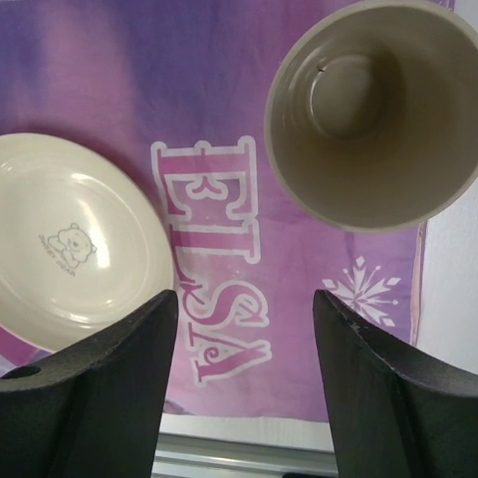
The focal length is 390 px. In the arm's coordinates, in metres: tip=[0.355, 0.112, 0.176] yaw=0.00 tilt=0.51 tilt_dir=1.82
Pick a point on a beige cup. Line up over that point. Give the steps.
Beige cup: at (383, 114)
Spot straight below the gripper: (274, 195)
Error right in the image: about 0.070 m
Error up in the image: about 0.060 m
Image right, in the arm's axes = (cos(yaw), sin(yaw)) = (cos(0.00), sin(0.00)) = (1.000, 0.000)
Image up, in the arm's axes = (-sin(yaw), cos(yaw)) = (0.000, 1.000)
Move = error right * image right + error up * image up = 0.070 * (1.000, 0.000) + 0.060 * (0.000, 1.000) = (0.070, 0.060) m
New position = tip + move = (0.355, 0.112) + (0.070, 0.060) = (0.425, 0.172) m
Distance to move = sqrt(0.070^2 + 0.060^2) = 0.092 m
Lined up before moving (within 0.02 m)? 0.092 >= 0.02, so no
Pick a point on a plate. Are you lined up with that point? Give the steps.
Plate: at (56, 241)
Spot straight below the gripper: (274, 195)
Error right in the image: about -0.186 m
Error up in the image: about -0.049 m
Image right, in the arm's axes = (cos(yaw), sin(yaw)) = (cos(0.00), sin(0.00)) = (1.000, 0.000)
Image up, in the arm's axes = (-sin(yaw), cos(yaw)) = (0.000, 1.000)
Move = error right * image right + error up * image up = -0.186 * (1.000, 0.000) + (-0.049) * (0.000, 1.000) = (-0.186, -0.049) m
New position = tip + move = (0.355, 0.112) + (-0.186, -0.049) = (0.169, 0.063) m
Distance to move = sqrt((-0.186)^2 + (-0.049)^2) = 0.192 m
Lined up (within 0.02 m)? 0.192 >= 0.02, so no
